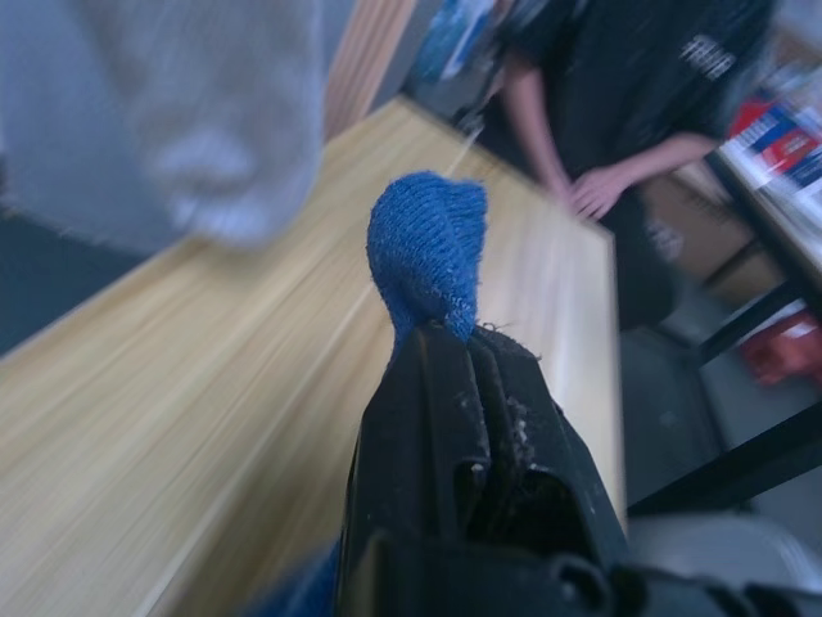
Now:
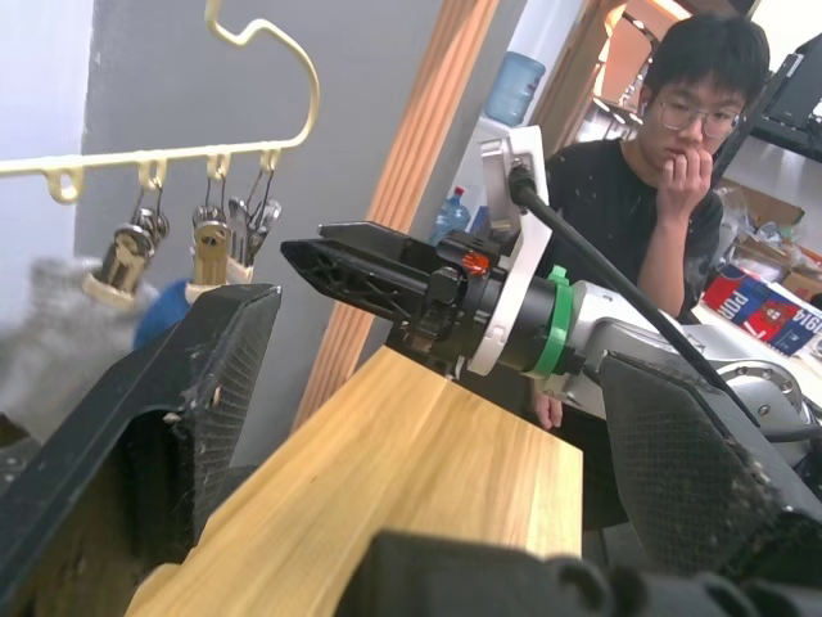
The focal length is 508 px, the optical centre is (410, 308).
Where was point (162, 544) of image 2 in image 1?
on the gripper
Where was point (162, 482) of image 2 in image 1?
on the gripper
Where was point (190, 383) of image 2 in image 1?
on the gripper
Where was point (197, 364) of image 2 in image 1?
on the gripper
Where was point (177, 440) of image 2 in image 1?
on the gripper
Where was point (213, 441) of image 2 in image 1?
on the gripper
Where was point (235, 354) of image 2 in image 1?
on the gripper
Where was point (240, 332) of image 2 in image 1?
on the gripper
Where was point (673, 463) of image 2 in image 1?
on the gripper
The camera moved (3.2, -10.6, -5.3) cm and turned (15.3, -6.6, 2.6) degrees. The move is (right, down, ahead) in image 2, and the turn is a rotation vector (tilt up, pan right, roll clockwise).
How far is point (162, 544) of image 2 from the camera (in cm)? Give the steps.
Match in image 1: it moves with the camera, so can't triangulate
Depth by eye ~ 6.6 cm
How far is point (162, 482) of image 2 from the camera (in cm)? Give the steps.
Match in image 1: it moves with the camera, so can't triangulate
Depth by eye ~ 6.2 cm
